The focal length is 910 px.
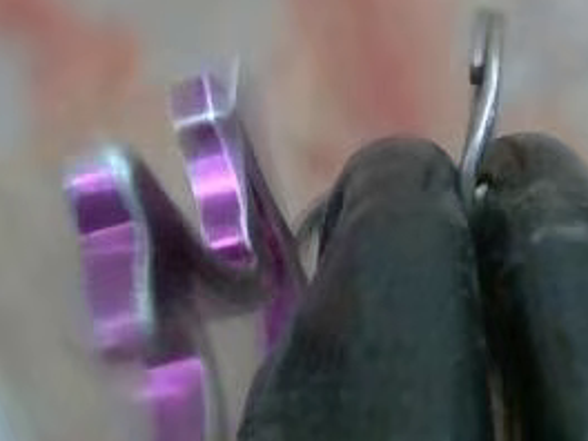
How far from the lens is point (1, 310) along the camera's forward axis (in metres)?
0.277

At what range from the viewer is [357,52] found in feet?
0.769

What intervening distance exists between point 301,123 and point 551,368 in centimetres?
19.0

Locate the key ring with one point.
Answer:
[479, 92]

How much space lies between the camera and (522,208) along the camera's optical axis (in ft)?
0.245

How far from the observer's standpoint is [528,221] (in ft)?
0.237

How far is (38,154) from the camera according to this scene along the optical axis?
0.813 feet

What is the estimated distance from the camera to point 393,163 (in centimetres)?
8.1

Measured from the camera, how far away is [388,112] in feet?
0.804

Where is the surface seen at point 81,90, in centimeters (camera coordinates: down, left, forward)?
(-3.4, 5.4, 23.8)

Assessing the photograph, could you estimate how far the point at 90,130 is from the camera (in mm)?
244

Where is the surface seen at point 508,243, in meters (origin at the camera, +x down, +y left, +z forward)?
(0.002, -0.017, 0.071)
